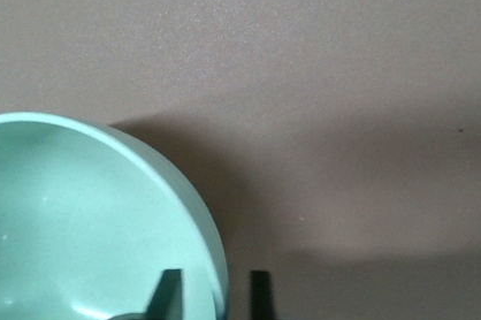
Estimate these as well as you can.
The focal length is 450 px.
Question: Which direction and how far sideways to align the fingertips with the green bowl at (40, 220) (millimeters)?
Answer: Probably 86 mm to the left.

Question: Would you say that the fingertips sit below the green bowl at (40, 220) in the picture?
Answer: Yes.

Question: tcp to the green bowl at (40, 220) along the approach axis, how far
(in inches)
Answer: 1.9 in along the approach axis.

